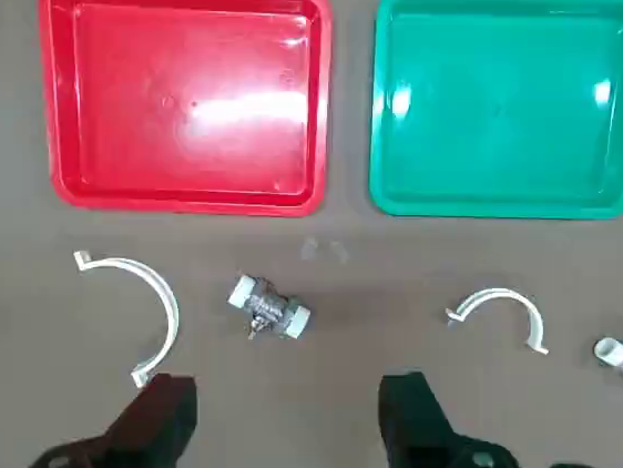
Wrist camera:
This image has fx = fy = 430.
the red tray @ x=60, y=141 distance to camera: 20.6 inches
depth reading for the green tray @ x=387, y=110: 20.6 inches
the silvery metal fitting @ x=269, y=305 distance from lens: 21.0 inches
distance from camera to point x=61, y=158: 20.7 inches
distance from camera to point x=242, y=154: 21.5 inches
